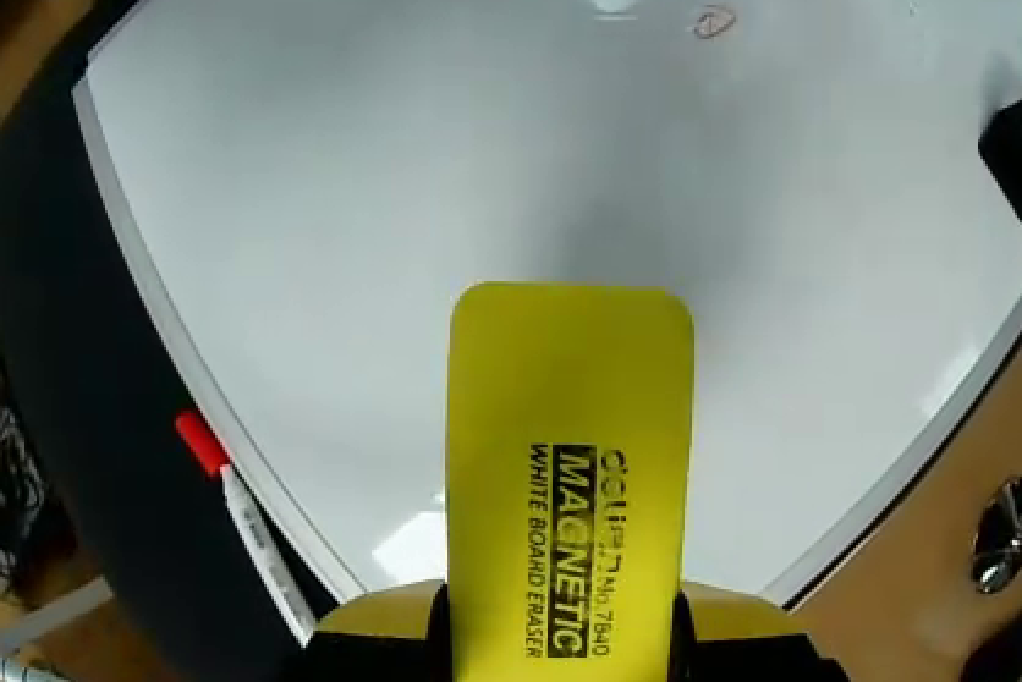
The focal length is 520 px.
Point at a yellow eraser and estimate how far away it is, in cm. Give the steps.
Pixel: (573, 377)
Edges: (447, 521), (679, 530)
Apparent size = √((679 − 447)² + (530 − 521)²) = 232 px
Physical size ≈ 4.1 cm
Depth = focal length × physical size ÷ apparent size = 520 × 4.1 ÷ 232 = 9.2 cm
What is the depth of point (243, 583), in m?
0.223
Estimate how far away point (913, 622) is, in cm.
25.8
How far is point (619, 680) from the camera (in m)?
0.083
